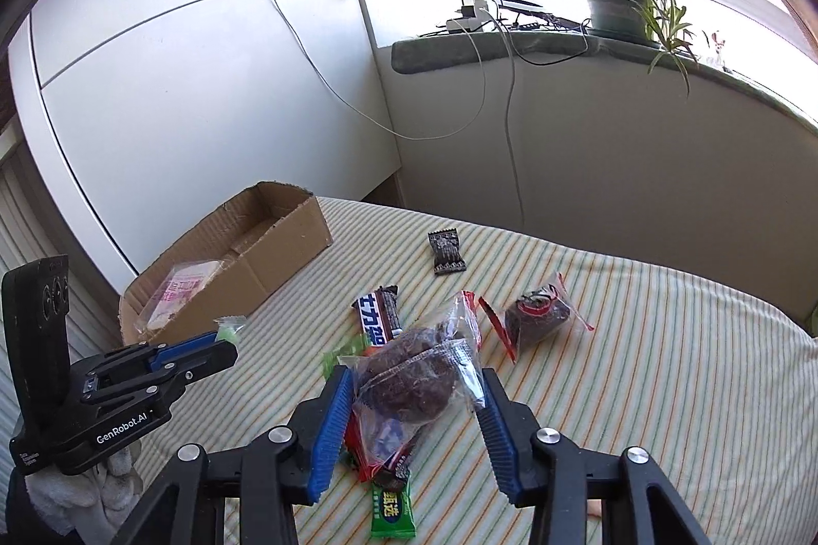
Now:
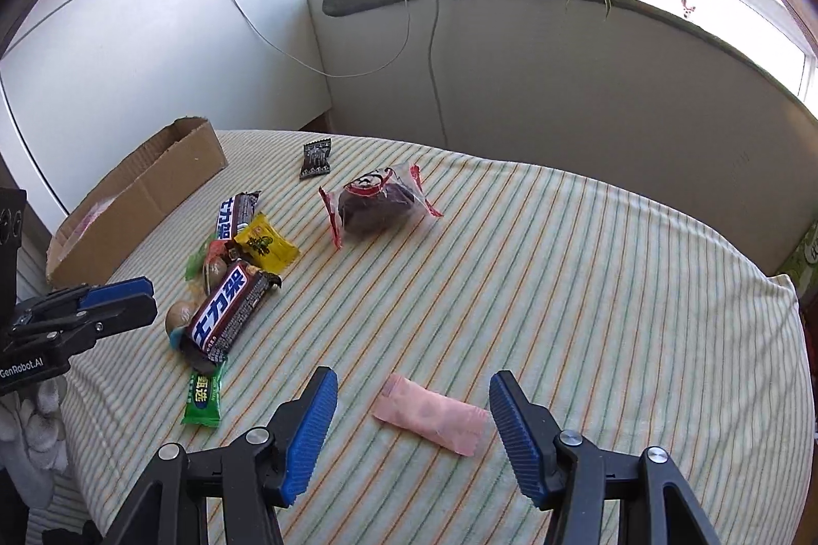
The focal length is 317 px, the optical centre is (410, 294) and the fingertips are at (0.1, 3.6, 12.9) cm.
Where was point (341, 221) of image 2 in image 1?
[511, 337]
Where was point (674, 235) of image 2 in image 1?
[749, 320]
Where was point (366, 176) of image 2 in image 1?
[537, 296]
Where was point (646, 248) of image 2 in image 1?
[731, 336]
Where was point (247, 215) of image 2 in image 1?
[396, 317]
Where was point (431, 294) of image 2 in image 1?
[593, 403]
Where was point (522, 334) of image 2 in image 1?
[659, 428]
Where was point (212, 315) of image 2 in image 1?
[396, 434]
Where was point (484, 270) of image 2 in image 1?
[629, 376]
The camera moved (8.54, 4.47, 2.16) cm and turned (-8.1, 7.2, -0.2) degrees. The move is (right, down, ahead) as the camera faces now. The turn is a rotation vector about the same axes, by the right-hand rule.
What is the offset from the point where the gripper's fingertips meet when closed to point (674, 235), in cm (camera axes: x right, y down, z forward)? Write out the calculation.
Match in image 1: (749, 320)
Lens distortion: too large to triangulate
Depth by eye ≈ 17.3 cm
Right of the camera ≈ 19.7 cm
Down from the camera ≈ -4.5 cm
From the fingertips = (right, down, depth) - fingertips = (19.7, -4.5, 17.3) - (0.1, 3.6, 12.9) = (19.6, -8.1, 4.4) cm
Would closing now pinch that exact spot? no
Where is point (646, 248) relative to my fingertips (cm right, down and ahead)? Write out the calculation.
Match in image 1: (731, 336)
Lens distortion: too large to triangulate
Depth by eye ≈ 17.2 cm
Right of the camera ≈ 16.1 cm
Down from the camera ≈ -3.2 cm
From the fingertips = (right, down, depth) - fingertips = (16.1, -3.2, 17.2) - (0.1, 3.6, 12.9) = (16.0, -6.8, 4.3) cm
Would closing now pinch that exact spot? no
